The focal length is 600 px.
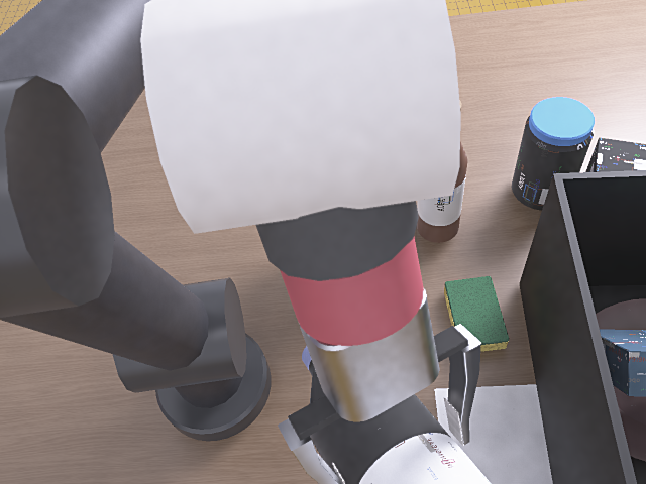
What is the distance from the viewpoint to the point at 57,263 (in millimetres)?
256

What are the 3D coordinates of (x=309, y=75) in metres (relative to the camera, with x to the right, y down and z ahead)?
(-0.005, -0.059, 0.212)

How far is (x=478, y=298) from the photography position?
764mm

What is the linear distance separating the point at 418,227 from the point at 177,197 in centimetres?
65.4

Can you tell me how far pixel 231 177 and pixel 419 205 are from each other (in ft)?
2.002

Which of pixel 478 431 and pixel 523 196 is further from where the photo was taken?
pixel 523 196

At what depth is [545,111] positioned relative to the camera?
0.774m

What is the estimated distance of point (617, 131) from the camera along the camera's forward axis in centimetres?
93.4

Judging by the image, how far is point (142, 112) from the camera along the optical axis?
3.529 feet

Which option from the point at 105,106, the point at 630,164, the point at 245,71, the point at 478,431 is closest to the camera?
the point at 245,71

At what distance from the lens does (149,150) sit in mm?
1018

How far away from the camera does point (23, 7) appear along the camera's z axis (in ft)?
8.061

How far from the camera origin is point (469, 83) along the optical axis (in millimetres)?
1030

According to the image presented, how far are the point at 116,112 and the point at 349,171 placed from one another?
19.1cm

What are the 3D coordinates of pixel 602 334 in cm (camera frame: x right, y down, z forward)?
(28.3, 9.4, 61.1)

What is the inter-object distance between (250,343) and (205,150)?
0.558 meters

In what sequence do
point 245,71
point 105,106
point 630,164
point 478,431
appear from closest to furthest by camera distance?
point 245,71 → point 105,106 → point 478,431 → point 630,164

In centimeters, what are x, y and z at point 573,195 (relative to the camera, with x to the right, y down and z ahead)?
(26.4, -4.9, 63.5)

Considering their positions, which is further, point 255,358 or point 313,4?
point 255,358

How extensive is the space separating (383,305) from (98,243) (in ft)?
0.479

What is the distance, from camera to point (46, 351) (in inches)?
32.12

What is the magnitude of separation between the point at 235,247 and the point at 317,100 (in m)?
0.682
